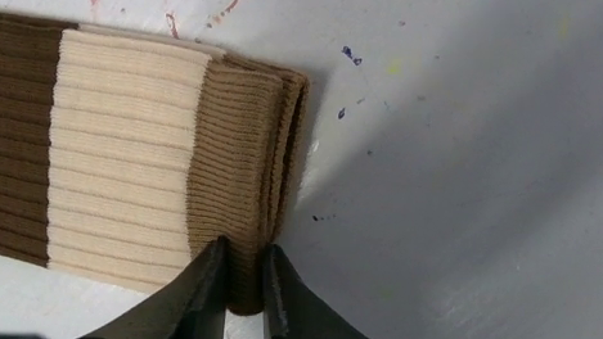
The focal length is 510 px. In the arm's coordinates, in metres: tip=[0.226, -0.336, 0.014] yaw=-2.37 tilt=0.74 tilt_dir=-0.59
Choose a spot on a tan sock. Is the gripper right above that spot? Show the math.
Tan sock: pixel (85, 150)
Going straight down, the gripper lands at: (245, 255)
Gap right in the image ~ -0.051 m
Gap up in the image ~ 0.030 m
Image right, in the arm's axes = (cos(yaw), sin(yaw)) = (cos(-2.37), sin(-2.37)) = (-0.717, -0.697)
Image up, in the arm's axes = (-sin(yaw), cos(yaw)) = (0.697, -0.717)
Move = gap right * image right + gap up * image up = -0.051 * (-0.717, -0.697) + 0.030 * (0.697, -0.717) = (0.057, 0.014) m
Target = tip + move = (0.226, -0.336) + (0.057, 0.014) = (0.283, -0.322) m
Length of the move = sqrt(0.057**2 + 0.014**2) = 0.059 m
Lined up (within 0.02 m)? 0.059 >= 0.02, so no
